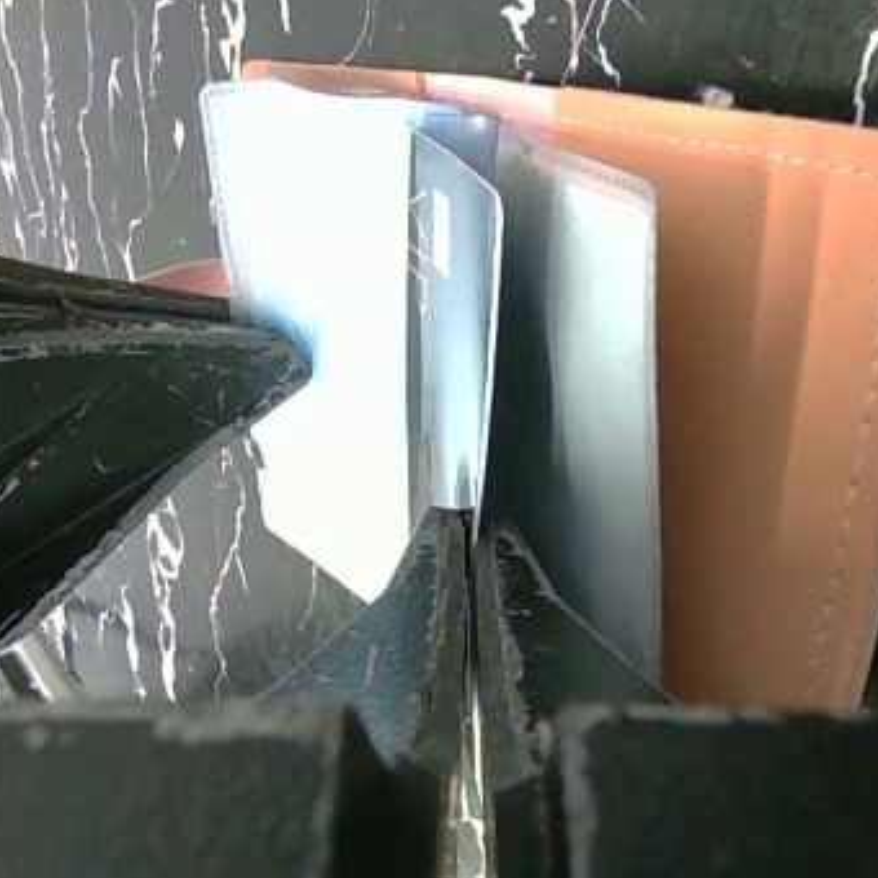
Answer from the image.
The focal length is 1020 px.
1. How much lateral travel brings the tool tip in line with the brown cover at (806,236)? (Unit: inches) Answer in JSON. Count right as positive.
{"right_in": 1.3}
